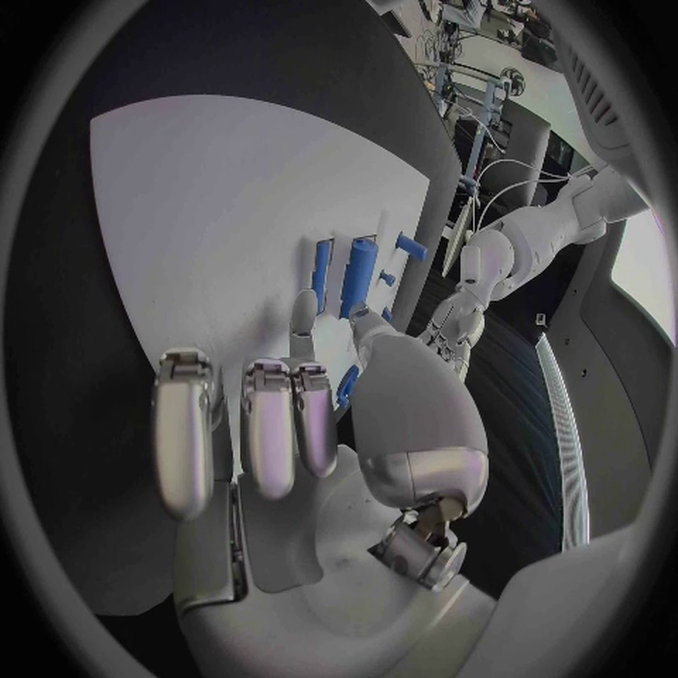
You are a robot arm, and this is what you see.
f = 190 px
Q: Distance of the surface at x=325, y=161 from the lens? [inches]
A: 4
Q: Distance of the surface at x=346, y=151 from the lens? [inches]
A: 5
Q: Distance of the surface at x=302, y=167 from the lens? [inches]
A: 4
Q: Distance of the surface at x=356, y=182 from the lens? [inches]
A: 6
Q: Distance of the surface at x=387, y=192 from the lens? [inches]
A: 7
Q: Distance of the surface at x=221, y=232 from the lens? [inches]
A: 3
